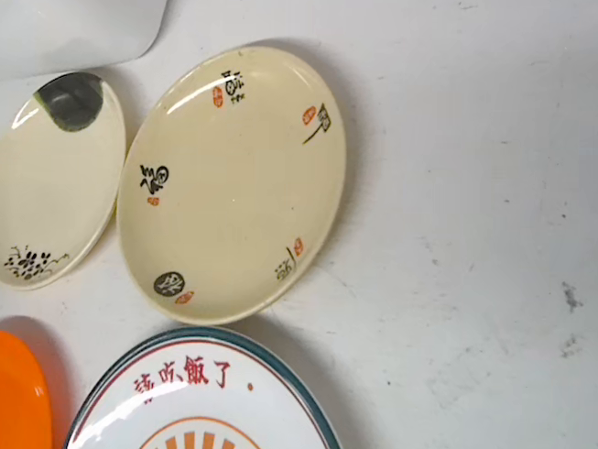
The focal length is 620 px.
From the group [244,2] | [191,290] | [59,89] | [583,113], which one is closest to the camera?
[583,113]

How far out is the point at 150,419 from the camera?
33.6 centimetres

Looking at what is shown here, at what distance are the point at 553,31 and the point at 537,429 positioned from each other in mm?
161

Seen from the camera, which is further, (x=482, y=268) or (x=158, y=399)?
(x=158, y=399)

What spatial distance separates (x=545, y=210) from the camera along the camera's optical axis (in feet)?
0.910

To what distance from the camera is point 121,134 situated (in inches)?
15.37

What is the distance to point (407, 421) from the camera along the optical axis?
0.282 meters

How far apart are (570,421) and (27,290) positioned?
0.329 m

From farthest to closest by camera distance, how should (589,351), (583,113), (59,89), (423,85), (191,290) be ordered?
1. (59,89)
2. (191,290)
3. (423,85)
4. (583,113)
5. (589,351)

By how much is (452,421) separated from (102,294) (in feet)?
0.712

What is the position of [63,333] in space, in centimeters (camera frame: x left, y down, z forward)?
(15.3, 6.5, 39.0)

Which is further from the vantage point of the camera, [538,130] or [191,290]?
[191,290]

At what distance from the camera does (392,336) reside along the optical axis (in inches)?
11.57

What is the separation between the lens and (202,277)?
345 mm

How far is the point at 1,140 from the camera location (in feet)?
1.474

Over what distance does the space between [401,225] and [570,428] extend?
9.9 cm

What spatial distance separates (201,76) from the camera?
37.2cm

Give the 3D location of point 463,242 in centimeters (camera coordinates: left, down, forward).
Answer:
(-7.0, 0.5, 28.9)

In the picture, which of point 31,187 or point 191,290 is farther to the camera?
point 31,187

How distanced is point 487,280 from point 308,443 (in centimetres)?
10.1

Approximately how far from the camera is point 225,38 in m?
0.390

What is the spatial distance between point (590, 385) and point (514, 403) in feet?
0.090

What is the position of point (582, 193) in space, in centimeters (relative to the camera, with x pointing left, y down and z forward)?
(-11.3, -1.4, 27.3)
